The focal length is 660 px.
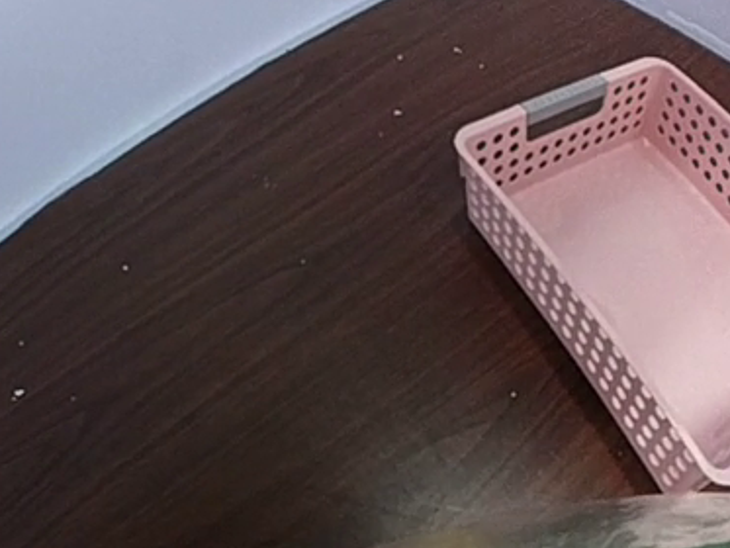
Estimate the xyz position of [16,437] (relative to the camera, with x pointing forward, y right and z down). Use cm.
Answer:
(45.1, -27.1, 12.3)

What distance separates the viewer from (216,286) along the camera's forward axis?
51.0 centimetres

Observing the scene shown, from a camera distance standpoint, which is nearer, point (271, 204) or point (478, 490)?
point (478, 490)

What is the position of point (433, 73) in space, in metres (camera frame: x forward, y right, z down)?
(0.630, 0.069, -0.198)

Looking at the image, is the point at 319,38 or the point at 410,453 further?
the point at 319,38

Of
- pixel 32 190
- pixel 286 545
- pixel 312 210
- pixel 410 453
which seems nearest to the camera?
pixel 286 545

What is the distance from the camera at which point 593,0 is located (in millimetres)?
686

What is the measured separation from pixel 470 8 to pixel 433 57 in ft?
0.334

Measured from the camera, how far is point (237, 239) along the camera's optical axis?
1.754ft

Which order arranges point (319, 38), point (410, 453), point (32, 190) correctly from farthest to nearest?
point (319, 38), point (32, 190), point (410, 453)

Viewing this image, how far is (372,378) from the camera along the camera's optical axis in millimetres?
449

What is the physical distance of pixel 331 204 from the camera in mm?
544

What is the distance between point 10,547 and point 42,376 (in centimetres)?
14.1

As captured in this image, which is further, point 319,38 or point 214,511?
point 319,38

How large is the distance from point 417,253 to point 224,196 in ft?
0.592

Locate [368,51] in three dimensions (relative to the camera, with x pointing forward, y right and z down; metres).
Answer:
(0.661, 0.007, -0.231)

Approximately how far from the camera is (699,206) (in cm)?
50.3

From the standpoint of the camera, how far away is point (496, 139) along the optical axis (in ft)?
1.554

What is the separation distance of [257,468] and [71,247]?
0.931 ft

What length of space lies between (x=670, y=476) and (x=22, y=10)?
23.79 inches

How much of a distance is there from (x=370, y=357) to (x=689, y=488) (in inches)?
9.08

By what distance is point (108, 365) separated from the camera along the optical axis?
0.478 m

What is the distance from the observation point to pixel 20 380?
0.480m
